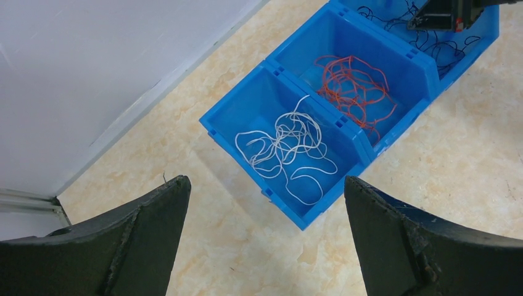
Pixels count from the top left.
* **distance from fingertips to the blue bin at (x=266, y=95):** 0.372 metres
